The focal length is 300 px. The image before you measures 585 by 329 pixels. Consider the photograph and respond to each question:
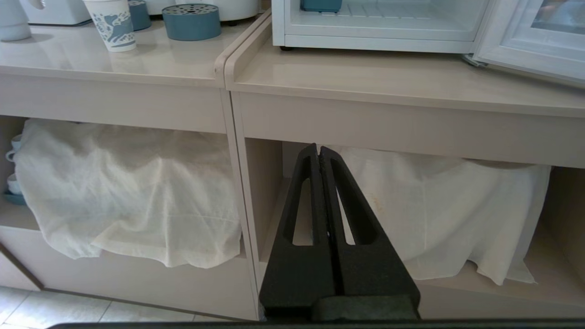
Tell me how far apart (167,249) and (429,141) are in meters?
0.683

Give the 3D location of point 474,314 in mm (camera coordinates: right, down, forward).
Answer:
(461, 381, 767)

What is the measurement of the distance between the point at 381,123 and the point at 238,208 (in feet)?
1.184

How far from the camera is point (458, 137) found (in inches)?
18.68

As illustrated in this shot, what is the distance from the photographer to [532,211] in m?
0.683

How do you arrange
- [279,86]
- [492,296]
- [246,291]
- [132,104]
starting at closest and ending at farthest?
[279,86] < [132,104] < [492,296] < [246,291]

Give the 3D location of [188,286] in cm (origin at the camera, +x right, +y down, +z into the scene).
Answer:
(-32.9, 37.4, 92.7)

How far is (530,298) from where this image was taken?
72.0cm

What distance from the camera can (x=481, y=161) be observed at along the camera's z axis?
61.9 cm

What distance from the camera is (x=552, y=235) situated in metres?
0.853

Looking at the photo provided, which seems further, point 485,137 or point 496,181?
point 496,181

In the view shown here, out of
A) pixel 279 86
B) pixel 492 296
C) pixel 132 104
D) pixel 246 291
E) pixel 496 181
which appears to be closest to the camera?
pixel 279 86

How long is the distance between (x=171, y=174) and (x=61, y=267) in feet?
1.941

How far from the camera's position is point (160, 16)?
2.556 ft

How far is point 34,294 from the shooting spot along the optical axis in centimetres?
111.4

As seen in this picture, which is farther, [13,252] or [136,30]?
[13,252]

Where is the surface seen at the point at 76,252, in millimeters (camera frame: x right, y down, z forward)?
(-628, 250, 856)

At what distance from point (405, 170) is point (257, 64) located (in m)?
0.379

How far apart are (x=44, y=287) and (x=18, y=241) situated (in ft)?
0.989

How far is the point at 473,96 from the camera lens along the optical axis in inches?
17.34

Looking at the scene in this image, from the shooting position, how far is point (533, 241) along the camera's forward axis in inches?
33.02

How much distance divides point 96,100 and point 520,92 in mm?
697

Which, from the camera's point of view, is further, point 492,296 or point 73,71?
point 492,296
